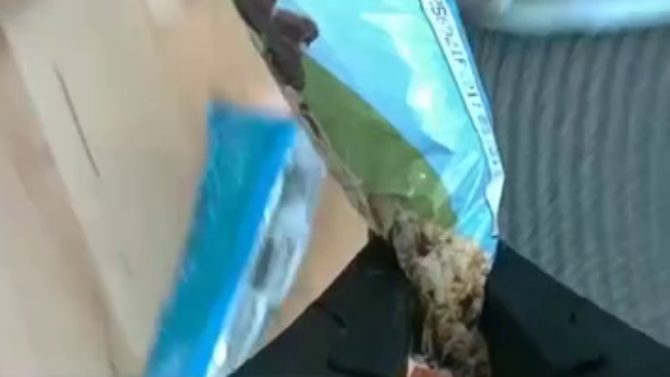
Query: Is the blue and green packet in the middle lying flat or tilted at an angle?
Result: Tilted at an angle
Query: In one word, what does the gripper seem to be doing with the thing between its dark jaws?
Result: Holding
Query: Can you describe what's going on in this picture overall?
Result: A shiny wrapper with blue, green and brown printing is at the dark jaws of a gripper. Behind it, a blurry blue and silvery object is over a pale wood-like surface. A ridged grey surface fills the right side, with part of something pale at the top.
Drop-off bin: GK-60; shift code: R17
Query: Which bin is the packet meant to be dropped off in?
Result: It should be dropped off in bin GK-60.
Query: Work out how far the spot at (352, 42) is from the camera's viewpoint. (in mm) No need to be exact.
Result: 87 millimeters
